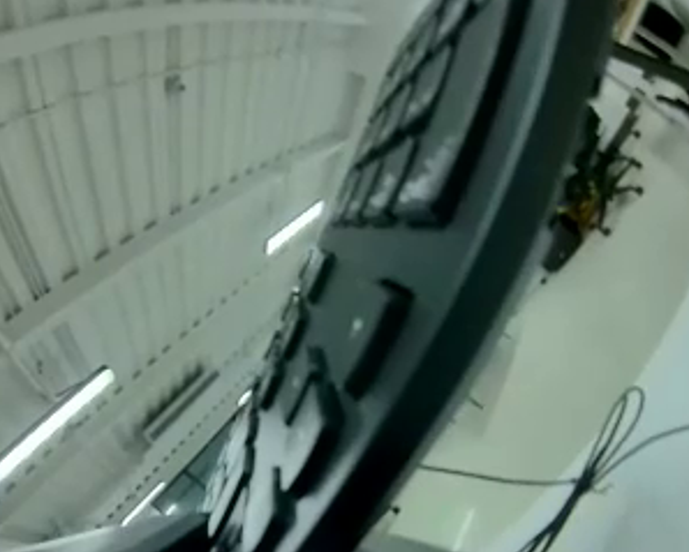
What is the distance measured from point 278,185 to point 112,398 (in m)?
3.08

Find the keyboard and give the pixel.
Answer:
[452, 148]

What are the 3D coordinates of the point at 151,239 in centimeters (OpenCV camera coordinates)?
(-144.0, -33.5, 241.9)

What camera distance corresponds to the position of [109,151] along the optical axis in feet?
6.04

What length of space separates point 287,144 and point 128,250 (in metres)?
2.25

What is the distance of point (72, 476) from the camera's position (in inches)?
107.16

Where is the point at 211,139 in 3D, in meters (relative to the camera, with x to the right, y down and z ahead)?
(-1.019, -1.148, 2.695)

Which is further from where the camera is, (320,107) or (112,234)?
(320,107)

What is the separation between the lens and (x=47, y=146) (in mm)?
1428

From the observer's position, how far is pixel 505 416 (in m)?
2.38

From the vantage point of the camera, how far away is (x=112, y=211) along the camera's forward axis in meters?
2.06

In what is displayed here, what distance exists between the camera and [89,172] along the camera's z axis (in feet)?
5.77

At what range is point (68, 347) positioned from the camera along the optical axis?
6.980ft

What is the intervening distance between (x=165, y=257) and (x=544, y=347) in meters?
3.16

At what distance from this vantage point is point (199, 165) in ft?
8.89

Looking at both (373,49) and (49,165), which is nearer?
(49,165)

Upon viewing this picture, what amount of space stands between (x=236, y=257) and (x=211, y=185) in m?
1.27

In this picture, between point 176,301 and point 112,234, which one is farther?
point 176,301
